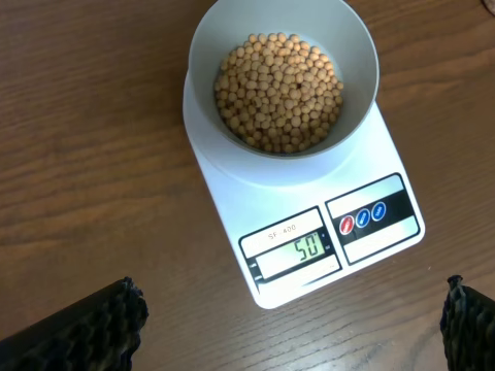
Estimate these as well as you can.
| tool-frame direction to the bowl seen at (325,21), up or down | up |
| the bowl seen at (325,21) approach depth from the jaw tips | 190 millimeters |
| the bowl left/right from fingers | 20 millimeters right |
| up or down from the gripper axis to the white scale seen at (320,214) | down |
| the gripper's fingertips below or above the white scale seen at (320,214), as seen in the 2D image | below |
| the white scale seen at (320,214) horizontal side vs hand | right |
